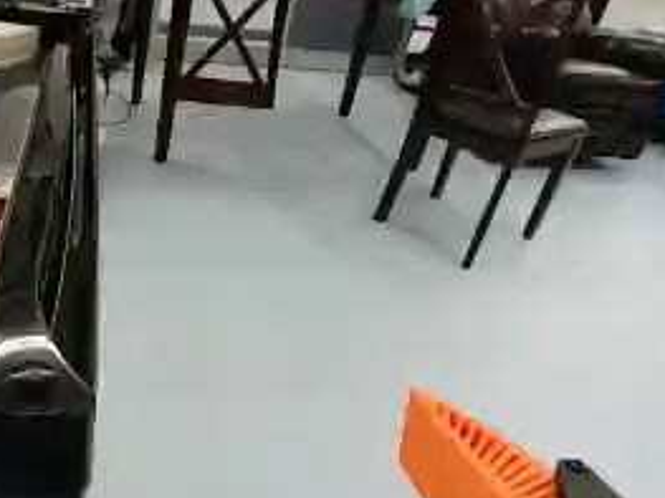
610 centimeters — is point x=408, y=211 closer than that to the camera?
Yes
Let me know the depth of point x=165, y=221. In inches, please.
75.4
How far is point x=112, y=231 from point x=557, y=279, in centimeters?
145.2
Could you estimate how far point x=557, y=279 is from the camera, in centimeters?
222.2
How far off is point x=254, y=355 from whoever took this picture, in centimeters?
145.1
